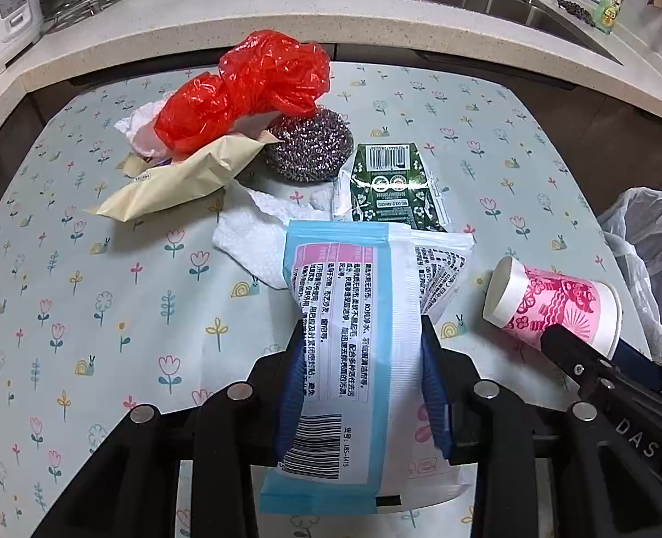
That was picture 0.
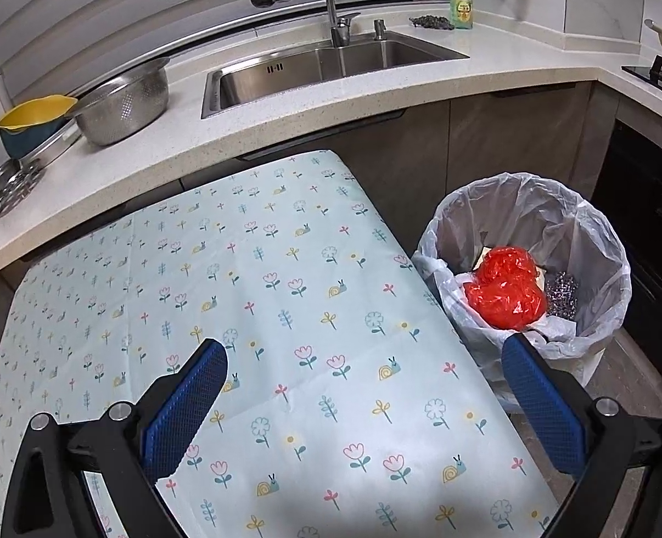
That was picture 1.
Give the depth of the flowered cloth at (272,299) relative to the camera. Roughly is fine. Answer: ~33 cm.
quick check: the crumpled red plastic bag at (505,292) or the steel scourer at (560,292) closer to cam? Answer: The crumpled red plastic bag.
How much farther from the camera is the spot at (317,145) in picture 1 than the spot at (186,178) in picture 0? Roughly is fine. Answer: 34 cm.
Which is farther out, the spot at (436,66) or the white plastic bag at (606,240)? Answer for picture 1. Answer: The spot at (436,66).
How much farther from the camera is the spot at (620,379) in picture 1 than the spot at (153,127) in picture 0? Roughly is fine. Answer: 55 cm.
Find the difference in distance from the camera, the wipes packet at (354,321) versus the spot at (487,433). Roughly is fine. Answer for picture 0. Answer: ~5 cm.
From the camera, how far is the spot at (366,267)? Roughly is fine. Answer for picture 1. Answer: ~34 cm.
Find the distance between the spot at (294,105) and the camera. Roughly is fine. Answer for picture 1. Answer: ~49 cm.
